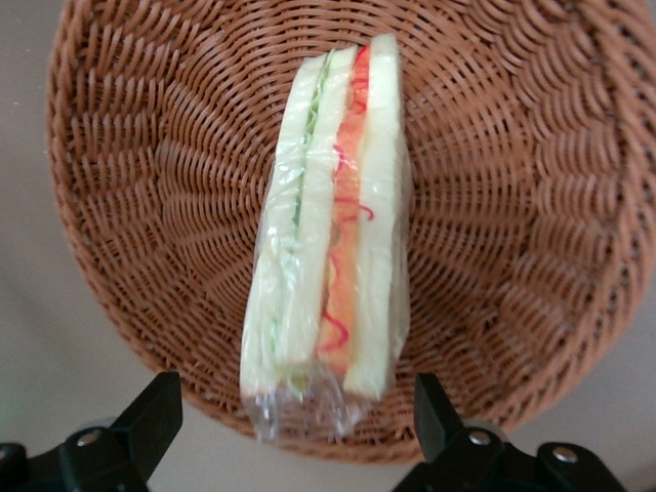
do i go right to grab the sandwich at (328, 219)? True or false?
True.
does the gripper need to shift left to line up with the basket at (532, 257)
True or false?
False.
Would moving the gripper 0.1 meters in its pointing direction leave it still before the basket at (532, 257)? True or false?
False.
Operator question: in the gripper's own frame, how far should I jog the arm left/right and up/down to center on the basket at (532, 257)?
Right: 0.114 meters, then up: 0.043 meters.
